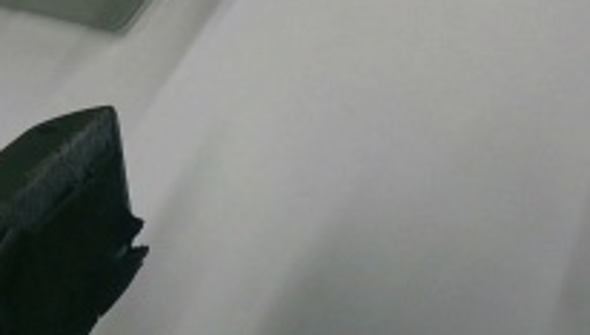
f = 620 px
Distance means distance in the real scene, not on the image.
straight-line distance the spot at (571, 104) to the spot at (522, 207): 2.6 cm
the spot at (565, 164) z distance from camera: 11.7 cm
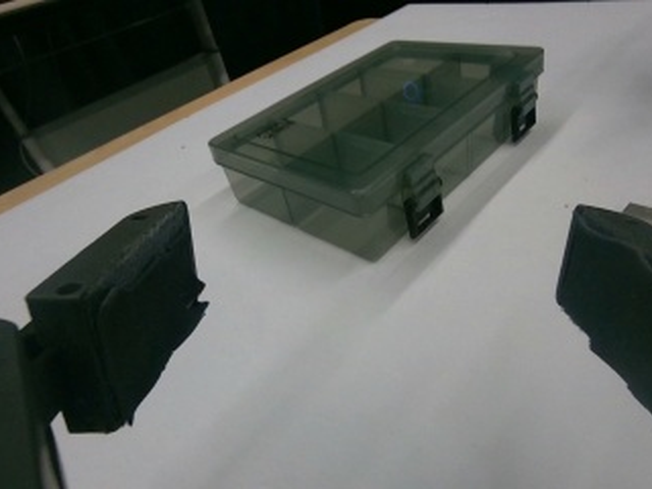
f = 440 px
straight-line distance the spot at (245, 296) to the spot at (622, 324): 18.6 cm
the spot at (229, 406) z distance from camera: 18.6 cm
